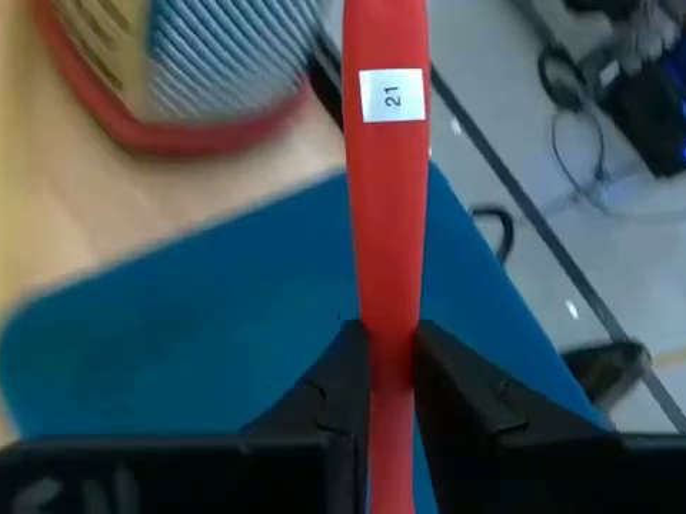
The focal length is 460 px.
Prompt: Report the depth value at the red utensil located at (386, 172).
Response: The red utensil located at (386, 172) sits about 8.5 cm away.

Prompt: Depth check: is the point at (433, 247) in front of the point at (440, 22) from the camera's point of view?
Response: Yes.

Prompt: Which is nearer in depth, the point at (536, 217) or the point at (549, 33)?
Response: It looks like the point at (536, 217) is nearer.

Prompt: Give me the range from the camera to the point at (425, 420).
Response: Somewhere near 8.9 cm.

